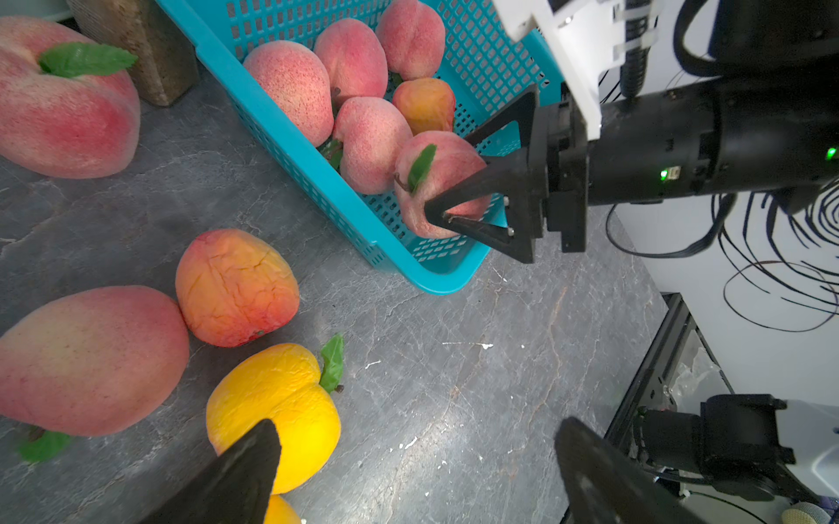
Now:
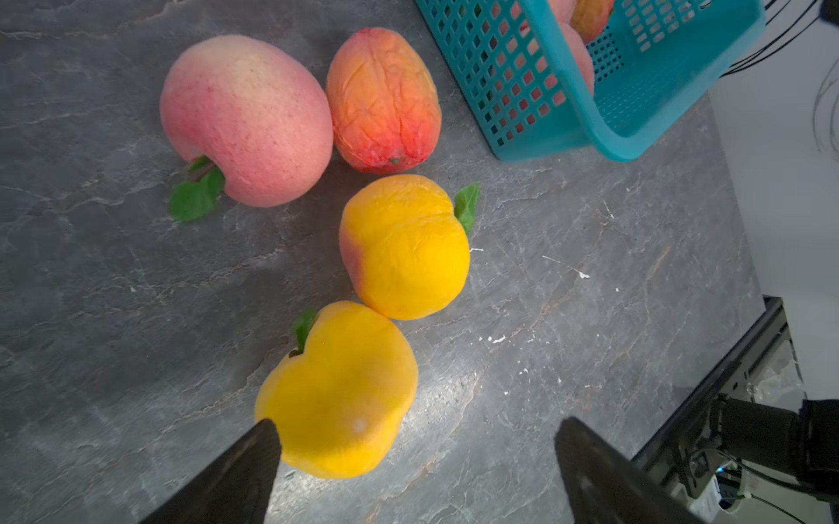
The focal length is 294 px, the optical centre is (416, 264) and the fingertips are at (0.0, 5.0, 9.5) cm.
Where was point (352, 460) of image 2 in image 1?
out of view
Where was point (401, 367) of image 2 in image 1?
out of view
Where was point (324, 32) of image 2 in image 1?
[183, 215]
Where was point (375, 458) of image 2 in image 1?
out of view
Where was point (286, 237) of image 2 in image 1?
[164, 431]
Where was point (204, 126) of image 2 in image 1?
[23, 411]
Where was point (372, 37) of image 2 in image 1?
[208, 244]
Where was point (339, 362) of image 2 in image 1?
out of view
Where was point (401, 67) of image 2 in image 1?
[237, 268]
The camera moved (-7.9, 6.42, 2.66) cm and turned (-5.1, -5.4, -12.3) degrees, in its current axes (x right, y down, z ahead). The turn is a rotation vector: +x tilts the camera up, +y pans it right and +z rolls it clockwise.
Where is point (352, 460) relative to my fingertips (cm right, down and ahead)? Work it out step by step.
Same point in image 1: out of view, so can't triangulate
Depth ≈ 12.5 cm
Right of the camera ≈ -2.7 cm
Down from the camera ≈ 7.8 cm
From the fingertips = (right, down, depth) − fingertips = (-2.7, 7.8, 12.5) − (0.0, 5.0, 9.5) = (-2.7, 2.8, 3.0) cm
Would closing now pinch that exact spot? no
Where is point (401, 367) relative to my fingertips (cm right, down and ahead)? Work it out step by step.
Same point in image 1: out of view, so can't triangulate
Depth ≈ 14.2 cm
Right of the camera ≈ -0.7 cm
Down from the camera ≈ 4.6 cm
From the fingertips = (right, down, depth) − fingertips = (-0.7, 4.6, 14.2) − (0.0, 5.0, 9.5) = (-0.7, -0.4, 4.7) cm
Would closing now pinch that exact spot? no
